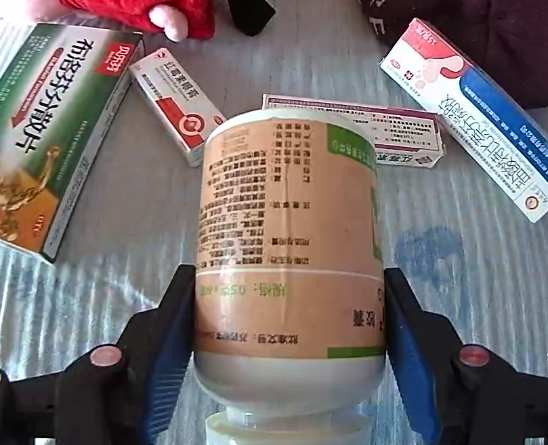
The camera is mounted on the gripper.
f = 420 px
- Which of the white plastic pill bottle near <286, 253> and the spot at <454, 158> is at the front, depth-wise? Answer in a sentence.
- The white plastic pill bottle near <286, 253> is closer.
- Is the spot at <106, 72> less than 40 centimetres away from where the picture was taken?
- Yep.
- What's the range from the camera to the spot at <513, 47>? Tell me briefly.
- Somewhere near 20.7 centimetres.
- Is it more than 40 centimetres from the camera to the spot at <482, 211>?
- Nope.
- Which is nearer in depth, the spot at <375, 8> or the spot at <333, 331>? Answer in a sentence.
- The spot at <333, 331> is nearer the lens.
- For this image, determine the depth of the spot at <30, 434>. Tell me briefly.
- Approximately 7.0 centimetres.
